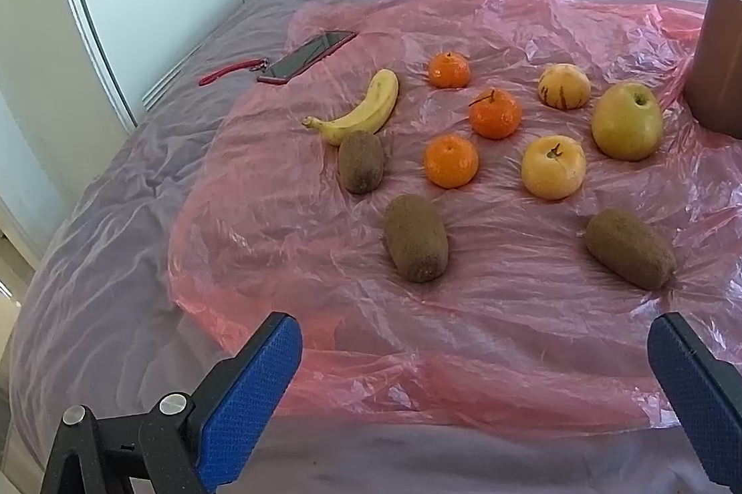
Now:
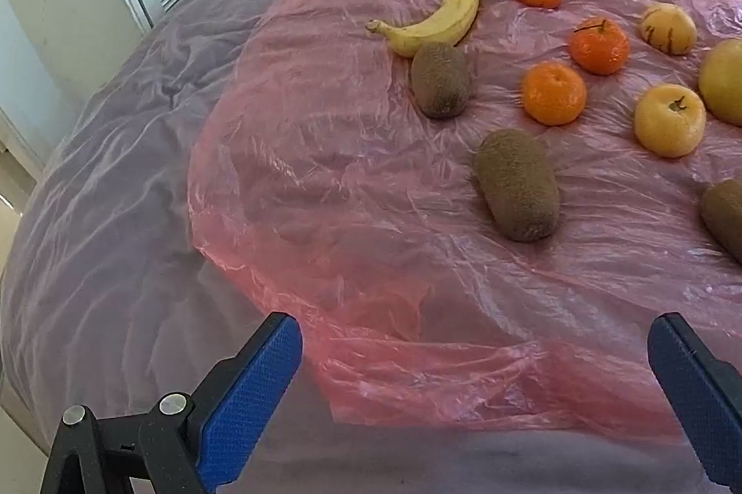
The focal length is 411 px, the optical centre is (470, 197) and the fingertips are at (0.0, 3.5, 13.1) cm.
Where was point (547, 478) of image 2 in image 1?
[432, 465]
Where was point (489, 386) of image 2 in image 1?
[372, 384]
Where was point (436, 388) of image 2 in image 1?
[330, 383]
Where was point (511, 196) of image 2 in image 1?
[403, 247]
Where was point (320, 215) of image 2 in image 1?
[266, 274]
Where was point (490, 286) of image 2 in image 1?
[387, 316]
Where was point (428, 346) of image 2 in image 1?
[326, 353]
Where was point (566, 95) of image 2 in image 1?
[457, 161]
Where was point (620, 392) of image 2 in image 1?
[488, 391]
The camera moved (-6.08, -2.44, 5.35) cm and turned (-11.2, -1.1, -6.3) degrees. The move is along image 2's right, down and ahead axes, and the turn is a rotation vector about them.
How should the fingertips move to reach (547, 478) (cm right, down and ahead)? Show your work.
Same point in image 1: (432, 465)
Lens distortion: too large to triangulate
Depth ≈ 14.0 cm
Right of the camera ≈ 3.2 cm
Down from the camera ≈ 11.7 cm
From the fingertips = (right, down, depth) - fingertips = (3.2, 11.7, 14.0) - (0.0, 3.5, 13.1) = (3.2, 8.2, 0.9) cm
Is that point where the fingertips would close? no
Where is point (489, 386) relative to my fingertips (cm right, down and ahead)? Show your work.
Same point in image 1: (372, 384)
Lens distortion: too large to triangulate
Depth ≈ 15.4 cm
Right of the camera ≈ 0.8 cm
Down from the camera ≈ 7.7 cm
From the fingertips = (right, down, depth) - fingertips = (0.8, 7.7, 15.4) - (0.0, 3.5, 13.1) = (0.8, 4.2, 2.3) cm
Is that point where the fingertips would close? no
